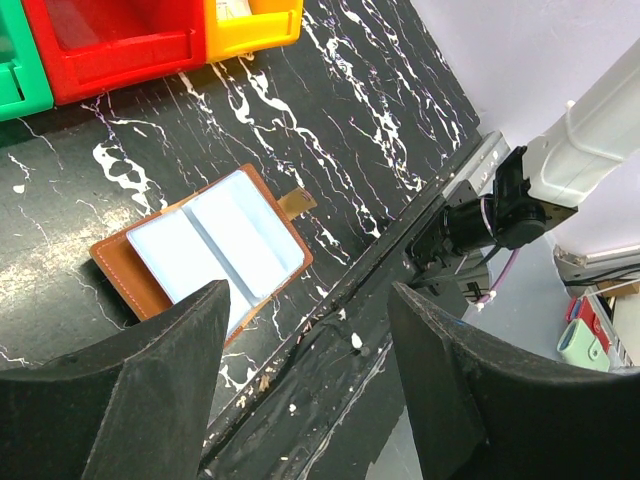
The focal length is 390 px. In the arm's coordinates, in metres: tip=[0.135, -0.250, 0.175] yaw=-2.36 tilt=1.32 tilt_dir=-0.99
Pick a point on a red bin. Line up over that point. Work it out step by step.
Red bin: pixel (105, 44)
Where the gripper would land: (165, 337)
Gap right in the image ≈ -0.080 m
Gap up in the image ≈ 0.171 m
Image right, in the arm's axes = (cos(yaw), sin(yaw)) = (cos(-2.36), sin(-2.36)) = (-0.710, -0.704)
Image up, in the arm's axes = (-sin(yaw), cos(yaw)) = (0.704, -0.710)
Move = gap right · image right + gap up · image up = -0.080 · (-0.710, -0.704) + 0.171 · (0.704, -0.710) = (0.177, -0.065) m
Goal = tip + move = (0.135, -0.250) + (0.177, -0.065) = (0.312, -0.315) m
Length of the move = √(0.177² + (-0.065)²) = 0.189 m
Lined up to begin with (within 0.02 m)? 0.189 ≥ 0.02, so no
